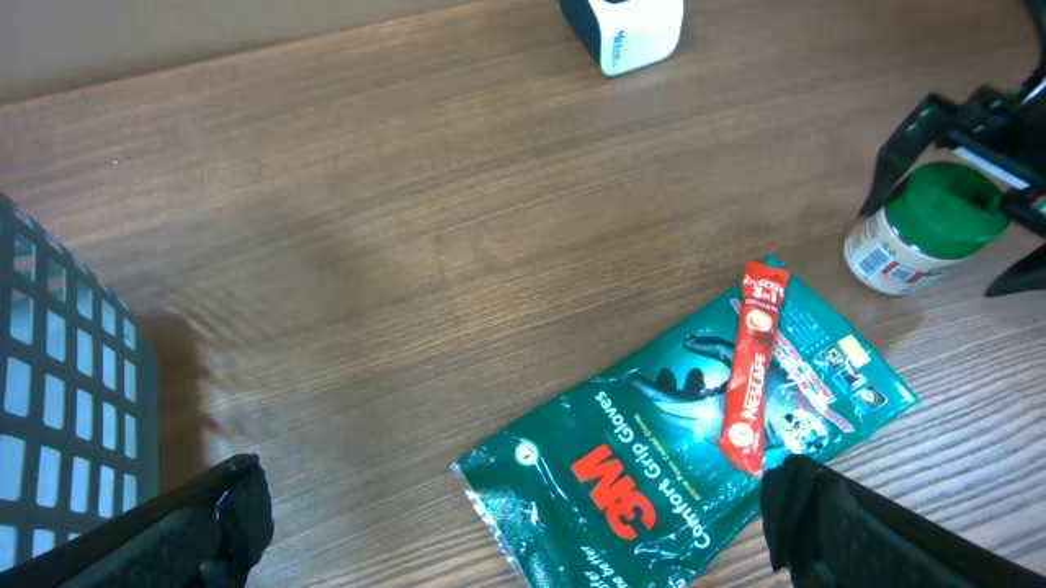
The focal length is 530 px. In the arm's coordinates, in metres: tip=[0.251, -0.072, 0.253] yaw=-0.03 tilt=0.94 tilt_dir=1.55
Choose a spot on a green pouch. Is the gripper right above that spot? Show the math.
Green pouch: pixel (612, 497)
Going straight down, the gripper lands at: (525, 544)
Offset right in the image ≈ 0.053 m
Offset up in the image ≈ 0.028 m
Image right, in the arm's axes = (cos(yaw), sin(yaw)) = (cos(-0.03), sin(-0.03)) = (1.000, -0.030)
Image up, in the arm's axes = (-sin(yaw), cos(yaw)) = (0.030, 1.000)
Move = offset right * image right + offset up * image up = 0.053 * (1.000, -0.030) + 0.028 * (0.030, 1.000) = (0.054, 0.026) m
New position = tip + move = (0.251, -0.072) + (0.054, 0.026) = (0.305, -0.046) m
Distance to move = sqrt(0.054^2 + 0.026^2) = 0.060 m
Lined up (within 0.02 m)? 0.060 >= 0.02, so no
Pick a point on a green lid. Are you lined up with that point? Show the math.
Green lid: pixel (945, 218)
Going straight down, the gripper lands at: (525, 544)
Offset right in the image ≈ 0.267 m
Offset up in the image ≈ 0.189 m
Image right, in the arm's axes = (cos(yaw), sin(yaw)) = (cos(-0.03), sin(-0.03)) = (1.000, -0.030)
Image up, in the arm's axes = (-sin(yaw), cos(yaw)) = (0.030, 1.000)
Move = offset right * image right + offset up * image up = 0.267 * (1.000, -0.030) + 0.189 * (0.030, 1.000) = (0.273, 0.181) m
New position = tip + move = (0.251, -0.072) + (0.273, 0.181) = (0.524, 0.109) m
Distance to move = sqrt(0.273^2 + 0.181^2) = 0.328 m
Lined up (within 0.02 m)? 0.328 >= 0.02, so no
